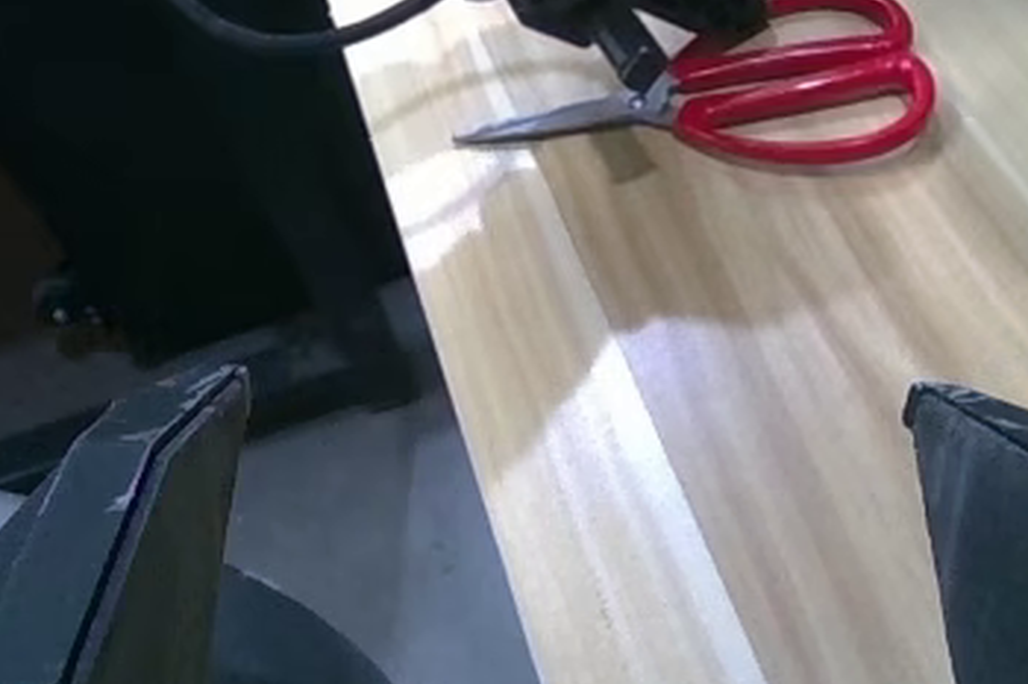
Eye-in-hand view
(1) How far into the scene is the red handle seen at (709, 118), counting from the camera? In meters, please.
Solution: 0.401 meters
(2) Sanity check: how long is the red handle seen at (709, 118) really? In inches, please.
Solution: 3.1 inches
